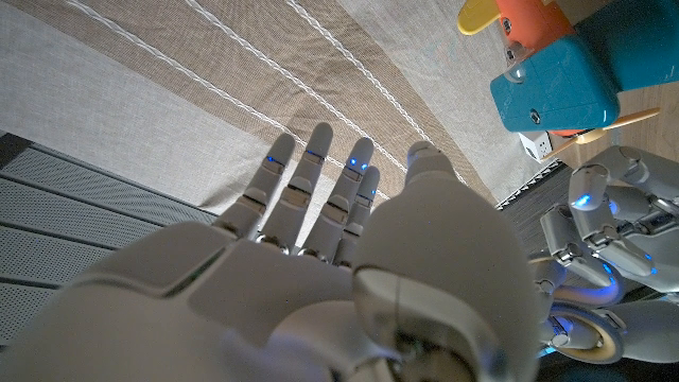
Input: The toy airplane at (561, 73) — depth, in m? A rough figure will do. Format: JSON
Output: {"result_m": 0.27}
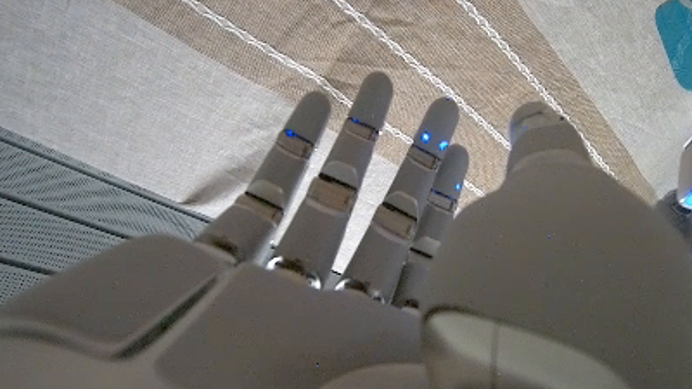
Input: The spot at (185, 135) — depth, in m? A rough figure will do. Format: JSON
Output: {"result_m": 0.66}
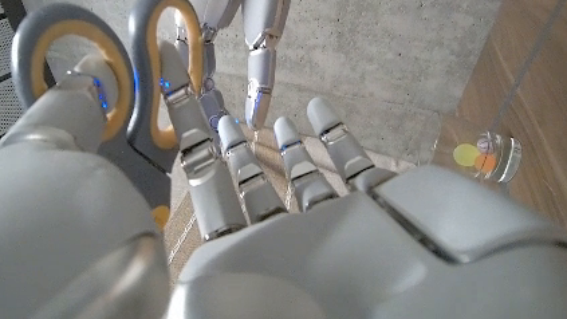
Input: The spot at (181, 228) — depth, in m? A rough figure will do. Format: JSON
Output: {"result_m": 0.69}
